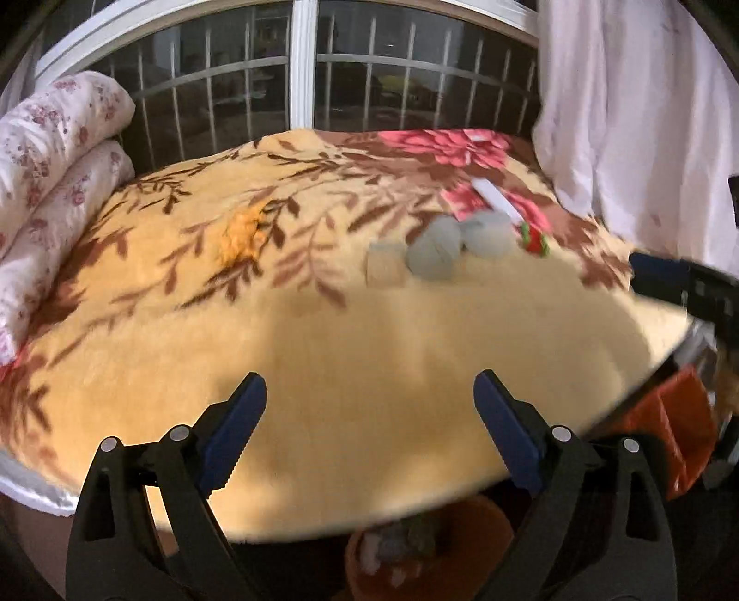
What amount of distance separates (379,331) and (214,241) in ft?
0.759

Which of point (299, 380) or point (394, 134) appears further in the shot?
point (394, 134)

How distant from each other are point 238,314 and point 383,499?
7.03 inches

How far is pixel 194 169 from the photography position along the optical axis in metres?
0.465

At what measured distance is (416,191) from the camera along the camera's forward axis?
1.412 feet

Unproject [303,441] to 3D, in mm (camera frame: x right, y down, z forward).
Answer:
(-40, 83, 149)

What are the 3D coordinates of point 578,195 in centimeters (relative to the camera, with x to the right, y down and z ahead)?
(44.4, -22.5, 46.0)

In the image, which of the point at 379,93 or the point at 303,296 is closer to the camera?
the point at 303,296

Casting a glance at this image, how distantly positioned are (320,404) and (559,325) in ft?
0.725

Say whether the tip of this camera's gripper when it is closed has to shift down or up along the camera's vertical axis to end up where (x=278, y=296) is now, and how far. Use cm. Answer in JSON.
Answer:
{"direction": "up", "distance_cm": 3.8}

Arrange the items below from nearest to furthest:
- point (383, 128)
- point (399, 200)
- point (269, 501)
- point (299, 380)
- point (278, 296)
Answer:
1. point (269, 501)
2. point (299, 380)
3. point (278, 296)
4. point (399, 200)
5. point (383, 128)

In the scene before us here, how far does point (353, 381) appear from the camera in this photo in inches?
7.03

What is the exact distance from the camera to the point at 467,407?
0.165 m

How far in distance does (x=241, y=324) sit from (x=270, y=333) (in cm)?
2.8

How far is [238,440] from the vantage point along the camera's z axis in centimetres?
8.1

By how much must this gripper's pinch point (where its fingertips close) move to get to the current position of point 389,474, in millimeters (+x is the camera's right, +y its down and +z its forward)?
(11, 65, 12)

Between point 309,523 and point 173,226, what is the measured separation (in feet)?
1.234

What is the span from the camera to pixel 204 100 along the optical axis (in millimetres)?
527

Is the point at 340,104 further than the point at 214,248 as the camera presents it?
Yes

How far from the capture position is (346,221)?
352 millimetres

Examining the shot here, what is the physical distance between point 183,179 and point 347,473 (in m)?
0.561

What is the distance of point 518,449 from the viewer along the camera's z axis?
0.071 m

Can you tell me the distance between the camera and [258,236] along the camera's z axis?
306 millimetres

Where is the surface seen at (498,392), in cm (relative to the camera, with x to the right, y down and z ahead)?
(4.6, 3.3, 9.3)

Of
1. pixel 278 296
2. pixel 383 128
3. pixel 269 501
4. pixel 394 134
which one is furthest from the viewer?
pixel 383 128

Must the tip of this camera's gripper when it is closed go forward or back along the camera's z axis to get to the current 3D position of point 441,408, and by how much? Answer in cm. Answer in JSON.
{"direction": "forward", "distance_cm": 3.4}

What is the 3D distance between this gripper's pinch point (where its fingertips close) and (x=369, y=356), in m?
0.064
